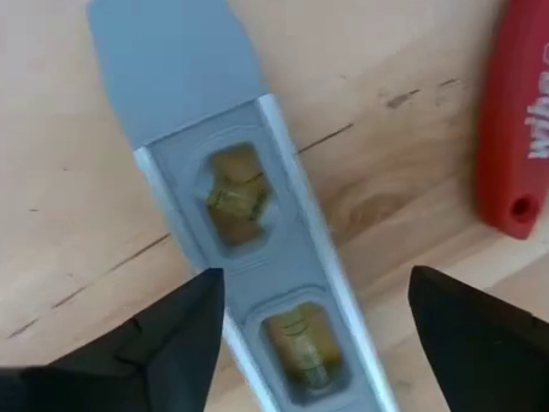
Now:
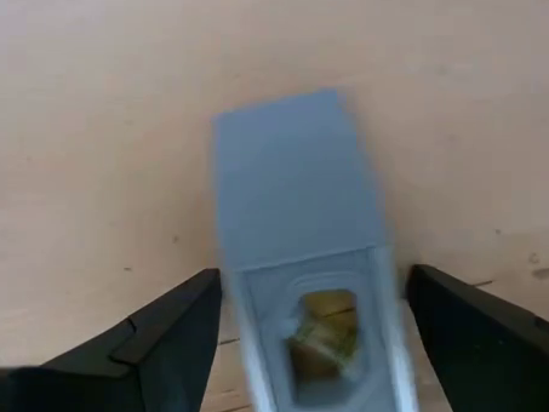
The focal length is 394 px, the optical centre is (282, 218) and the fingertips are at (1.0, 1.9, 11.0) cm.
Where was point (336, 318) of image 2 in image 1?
[249, 184]
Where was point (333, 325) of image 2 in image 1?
[247, 192]
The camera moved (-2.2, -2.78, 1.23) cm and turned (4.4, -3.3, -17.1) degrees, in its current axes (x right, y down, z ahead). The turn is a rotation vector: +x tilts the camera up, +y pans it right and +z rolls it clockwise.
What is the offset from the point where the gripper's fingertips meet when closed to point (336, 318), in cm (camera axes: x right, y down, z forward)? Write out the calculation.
Same point in image 1: (249, 184)
Lens distortion: small
Corrected for the turn = (249, 184) rotated by (-4.4, 3.3, 17.1) degrees = (278, 209)
Parallax in y = 209 - 318 = -109 px
Pixels from centre = 209 - 218 = -9 px
Depth = (focal length * move down - pixels from centre * move ahead) / parallax = (394 * (-2.78) - (-9) * 1.23) / (-109) = (-1095.32 - (-11.07)) / (-109) = -1084.25 / (-109) = 9.9 cm
Right of the camera = (x - centre x) * depth / focal length = (336 - 282) * 9.9 / 394 = 1.4 cm
Down from the camera = (y - centre y) * depth / focal length = (318 - 218) * 9.9 / 394 = 2.5 cm
From the fingertips = (right, down, depth) - fingertips = (1.4, 2.5, 9.9) - (1.0, 1.9, 11.0) = (0.4, 0.6, -1.1) cm
Between the fingers? yes
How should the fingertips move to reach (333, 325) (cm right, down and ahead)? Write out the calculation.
Same point in image 1: (247, 192)
Lens distortion: small
Corrected for the turn = (247, 192) rotated by (-4.4, 3.3, 17.1) degrees = (274, 216)
Parallax in y = 216 - 325 = -109 px
Pixels from centre = 216 - 218 = -2 px
Depth = (focal length * move down - pixels from centre * move ahead) / parallax = (394 * (-2.78) - (-2) * 1.23) / (-109) = (-1095.32 - (-2.46)) / (-109) = -1092.86 / (-109) = 10.0 cm
Right of the camera = (x - centre x) * depth / focal length = (333 - 282) * 10.0 / 394 = 1.3 cm
Down from the camera = (y - centre y) * depth / focal length = (325 - 218) * 10.0 / 394 = 2.7 cm
From the fingertips = (right, down, depth) - fingertips = (1.3, 2.7, 10.0) - (1.0, 1.9, 11.0) = (0.3, 0.8, -1.0) cm
Between the fingers? yes
